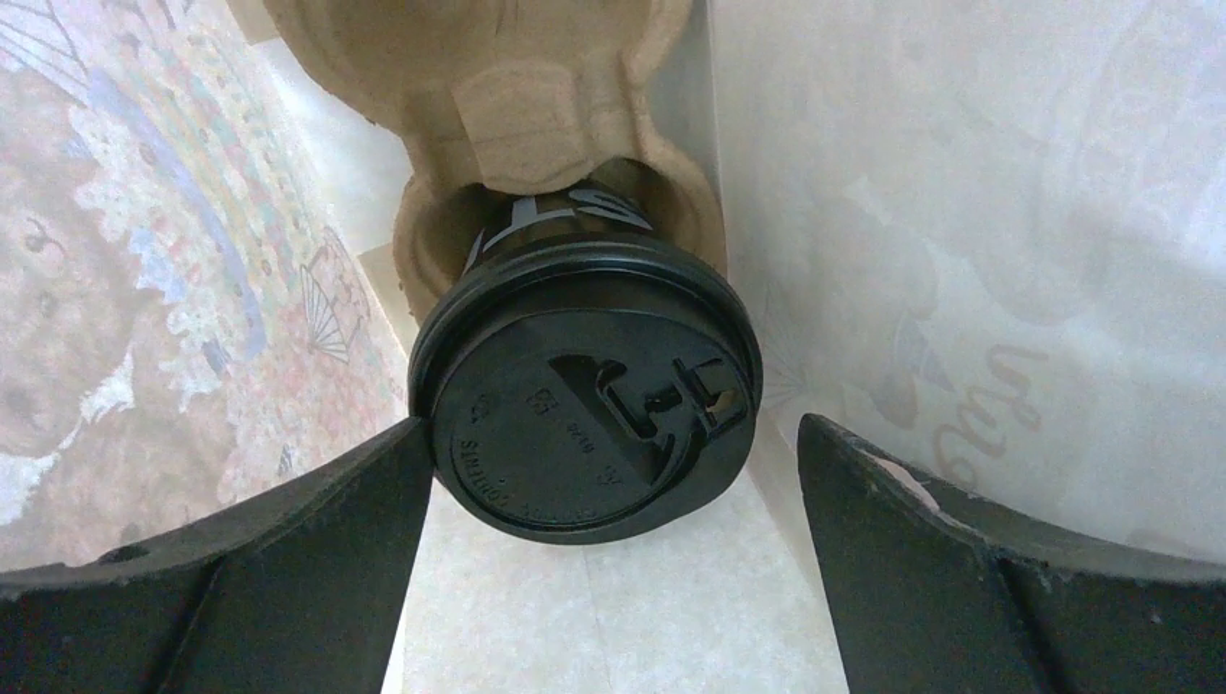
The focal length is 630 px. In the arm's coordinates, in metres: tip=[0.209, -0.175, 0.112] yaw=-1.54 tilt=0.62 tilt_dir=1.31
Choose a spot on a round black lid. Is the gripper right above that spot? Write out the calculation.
Round black lid: pixel (584, 383)
Spot straight below the gripper: (614, 427)
Error right in the image ≈ -0.003 m
Error up in the image ≈ 0.017 m
Image right, in the arm's axes = (cos(yaw), sin(yaw)) = (cos(-1.54), sin(-1.54)) = (0.031, -1.000)
Image up, in the arm's axes = (-sin(yaw), cos(yaw)) = (1.000, 0.031)
Move = error right * image right + error up * image up = -0.003 * (0.031, -1.000) + 0.017 * (1.000, 0.031) = (0.017, 0.004) m
New position = tip + move = (0.209, -0.175) + (0.017, 0.004) = (0.226, -0.171) m
Distance to move = sqrt(0.017^2 + 0.004^2) = 0.017 m
Lined up (within 0.02 m)? 0.017 < 0.02, so yes
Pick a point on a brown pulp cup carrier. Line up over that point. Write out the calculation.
Brown pulp cup carrier: pixel (503, 83)
Spot straight below the gripper: (614, 427)
Error right in the image ≈ -0.068 m
Error up in the image ≈ 0.055 m
Image right, in the arm's axes = (cos(yaw), sin(yaw)) = (cos(-1.54), sin(-1.54)) = (0.031, -1.000)
Image up, in the arm's axes = (-sin(yaw), cos(yaw)) = (1.000, 0.031)
Move = error right * image right + error up * image up = -0.068 * (0.031, -1.000) + 0.055 * (1.000, 0.031) = (0.053, 0.070) m
New position = tip + move = (0.209, -0.175) + (0.053, 0.070) = (0.262, -0.105) m
Distance to move = sqrt(0.053^2 + 0.070^2) = 0.088 m
Lined up before the move (within 0.02 m)? 0.088 >= 0.02, so no
